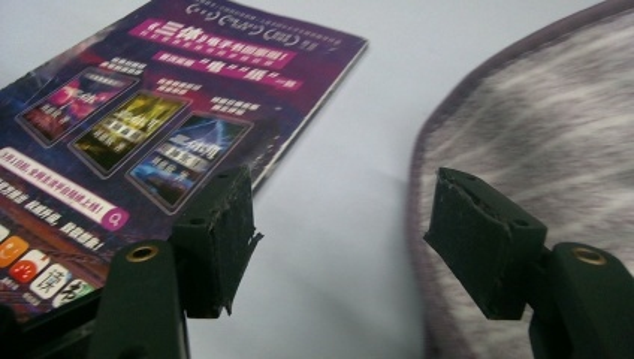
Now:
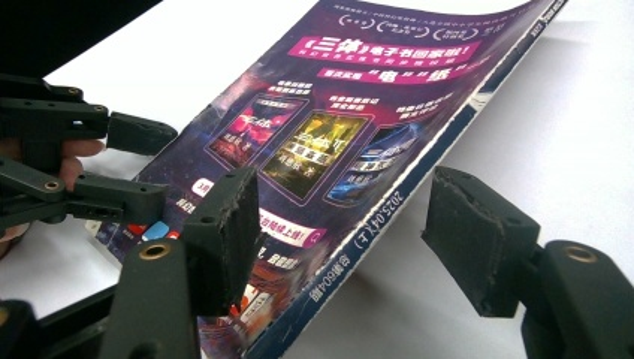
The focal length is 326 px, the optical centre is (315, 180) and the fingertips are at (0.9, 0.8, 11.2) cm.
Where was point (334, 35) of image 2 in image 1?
[178, 21]
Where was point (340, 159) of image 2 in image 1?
[151, 137]
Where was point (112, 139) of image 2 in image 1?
out of view
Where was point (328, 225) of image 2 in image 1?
[128, 207]
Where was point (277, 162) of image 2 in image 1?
[91, 136]
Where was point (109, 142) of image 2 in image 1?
out of view
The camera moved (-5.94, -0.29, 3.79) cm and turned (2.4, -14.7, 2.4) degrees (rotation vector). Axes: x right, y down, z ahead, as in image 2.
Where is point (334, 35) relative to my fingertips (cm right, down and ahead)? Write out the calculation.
In image 1: (178, 21)
Lens distortion: small
Without the rotation = (178, 21) rotated by (-2.4, 14.7, -2.4) degrees = (265, 52)
Parallax in x = 265 - 334 = -69 px
Pixels from centre = 265 - 315 = -50 px
Depth = (focal length * move right - pixels from centre * move ahead) / parallax = (326 * (-5.94) - (-50) * 3.79) / (-69) = (-1936.44 - (-189.5)) / (-69) = -1746.94 / (-69) = 25.3 cm
Right of the camera = (x - centre x) * depth / focal length = (334 - 315) * 25.3 / 326 = 1.5 cm
Down from the camera = (y - centre y) * depth / focal length = (35 - 180) * 25.3 / 326 = -11.3 cm
Offset = (right, down, depth) - fingertips = (1.5, -11.3, 25.3) - (0.9, 0.8, 11.2) = (0.6, -12.1, 14.1) cm
Between the fingers? no
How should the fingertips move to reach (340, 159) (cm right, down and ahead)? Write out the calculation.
In image 1: (151, 137)
Lens distortion: small
Without the rotation = (151, 137) rotated by (-2.4, 14.7, -2.4) degrees = (245, 159)
Parallax in x = 245 - 340 = -95 px
Pixels from centre = 245 - 315 = -70 px
Depth = (focal length * move right - pixels from centre * move ahead) / parallax = (326 * (-5.94) - (-70) * 3.79) / (-95) = (-1936.44 - (-265.3)) / (-95) = -1671.14 / (-95) = 17.6 cm
Right of the camera = (x - centre x) * depth / focal length = (340 - 315) * 17.6 / 326 = 1.3 cm
Down from the camera = (y - centre y) * depth / focal length = (159 - 180) * 17.6 / 326 = -1.1 cm
Offset = (right, down, depth) - fingertips = (1.3, -1.1, 17.6) - (0.9, 0.8, 11.2) = (0.4, -1.9, 6.4) cm
Between the fingers? no
